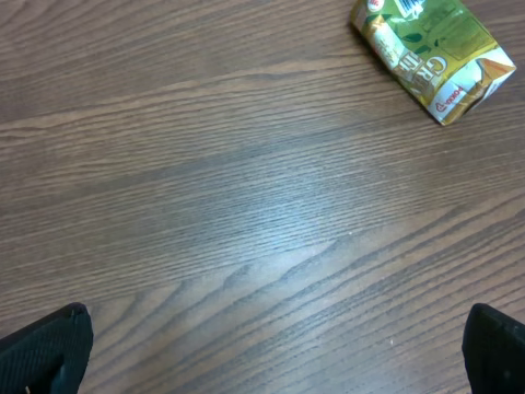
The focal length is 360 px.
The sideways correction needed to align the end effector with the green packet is 13.4 cm to the right.
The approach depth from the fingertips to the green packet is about 22.8 cm.
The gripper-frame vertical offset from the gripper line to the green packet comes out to 5.2 cm up.
